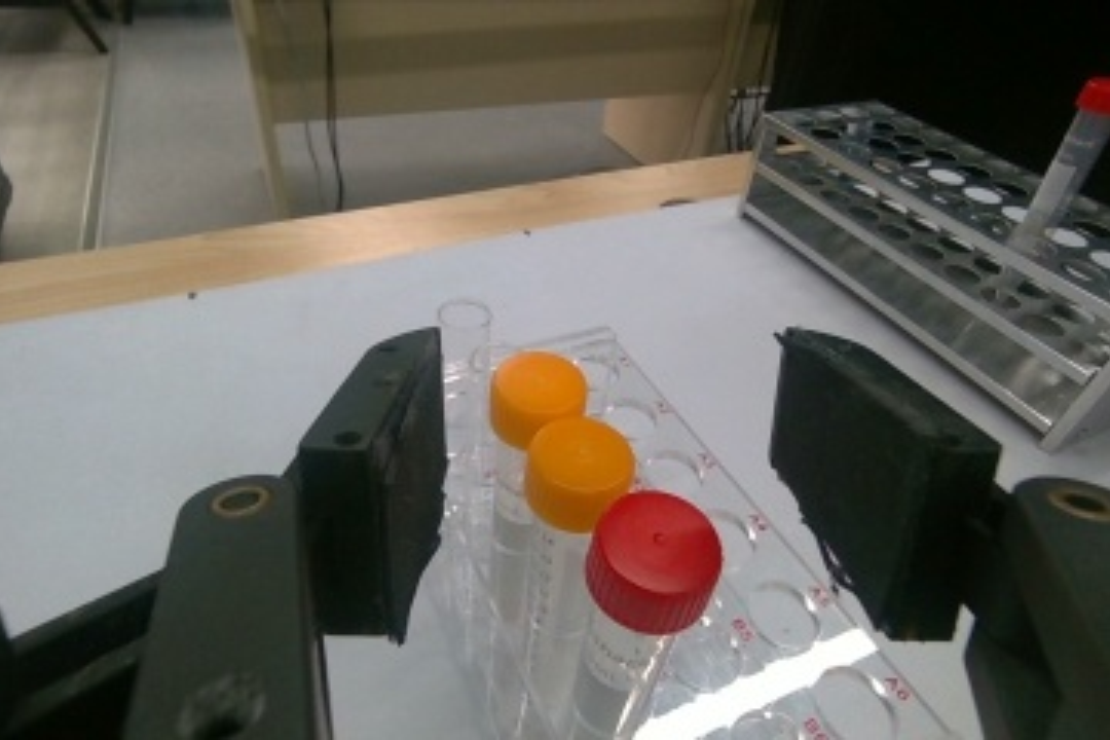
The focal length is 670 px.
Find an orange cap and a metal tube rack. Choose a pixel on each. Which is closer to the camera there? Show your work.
Orange cap: at (581, 454), depth ≈ 12.6 cm
Metal tube rack: at (1059, 319), depth ≈ 30.4 cm
Compare the depths: 12.6 < 30.4
Answer: orange cap
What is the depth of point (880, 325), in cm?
37.8
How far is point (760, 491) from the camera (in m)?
0.279
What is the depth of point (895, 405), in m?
0.082
